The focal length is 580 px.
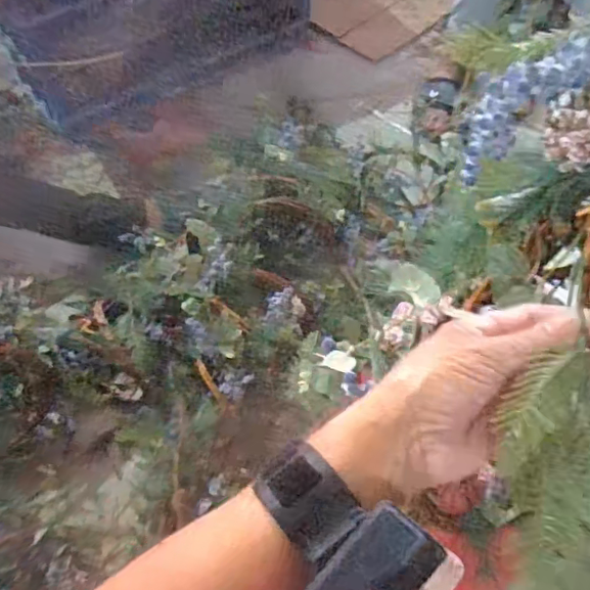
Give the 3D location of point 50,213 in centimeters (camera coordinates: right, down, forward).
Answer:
(-62.0, -19.4, 151.4)

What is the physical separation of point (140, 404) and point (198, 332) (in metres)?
0.249

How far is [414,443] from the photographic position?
0.868 ft

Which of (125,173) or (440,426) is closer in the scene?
(440,426)

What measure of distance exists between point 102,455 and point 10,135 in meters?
0.813

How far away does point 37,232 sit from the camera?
152.2 centimetres

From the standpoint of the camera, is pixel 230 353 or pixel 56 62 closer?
pixel 230 353

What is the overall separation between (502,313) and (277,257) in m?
1.016

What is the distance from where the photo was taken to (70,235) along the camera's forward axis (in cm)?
153.2

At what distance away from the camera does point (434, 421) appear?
0.876 ft

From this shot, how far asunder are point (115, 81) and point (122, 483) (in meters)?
1.094

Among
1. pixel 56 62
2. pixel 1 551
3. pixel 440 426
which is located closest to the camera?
pixel 440 426

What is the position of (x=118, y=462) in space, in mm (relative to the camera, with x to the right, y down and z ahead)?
(-328, 319, 1044)

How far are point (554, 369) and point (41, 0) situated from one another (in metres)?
1.544

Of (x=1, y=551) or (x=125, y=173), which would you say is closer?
(x=1, y=551)

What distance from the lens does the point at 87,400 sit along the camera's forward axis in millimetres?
1028

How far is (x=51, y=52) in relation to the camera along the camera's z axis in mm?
1509

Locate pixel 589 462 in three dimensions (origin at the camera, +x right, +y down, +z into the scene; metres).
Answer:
(0.130, 0.075, 0.243)

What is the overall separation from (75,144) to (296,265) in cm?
75.3

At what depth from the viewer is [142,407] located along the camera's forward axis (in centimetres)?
106.0

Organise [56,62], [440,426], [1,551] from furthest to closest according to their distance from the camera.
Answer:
[56,62] > [1,551] > [440,426]

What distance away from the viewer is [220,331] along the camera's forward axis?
3.008 feet

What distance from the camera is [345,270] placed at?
1.186m
